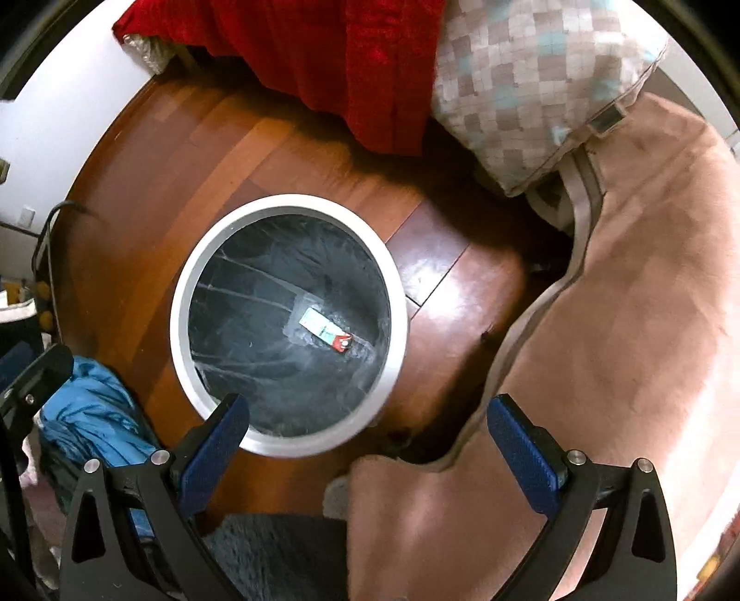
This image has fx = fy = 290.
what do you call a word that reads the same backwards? It's called a palindrome.
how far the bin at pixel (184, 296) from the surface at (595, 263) The 3D distance between the bin at pixel (184, 296) and the surface at (595, 263) comes to 16.2 inches.
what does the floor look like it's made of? It looks like polished wood.
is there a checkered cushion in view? Yes, there's a checkered one near the top right.
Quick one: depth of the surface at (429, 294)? Seen from the camera, the surface at (429, 294) lies at a depth of 19.1 inches.
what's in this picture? A top-down view of a round white-rimmed bin with a dark lining and a small white and red item inside, on a reddish-brown floor with a red cloth, a patterned cushion and a big pinkish-tan padded piece around it, plus gripper fingers at the bottom.
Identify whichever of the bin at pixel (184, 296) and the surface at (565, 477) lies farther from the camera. As for the bin at pixel (184, 296) and the surface at (565, 477), the farther away is the bin at pixel (184, 296).
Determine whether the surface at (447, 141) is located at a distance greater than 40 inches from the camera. No
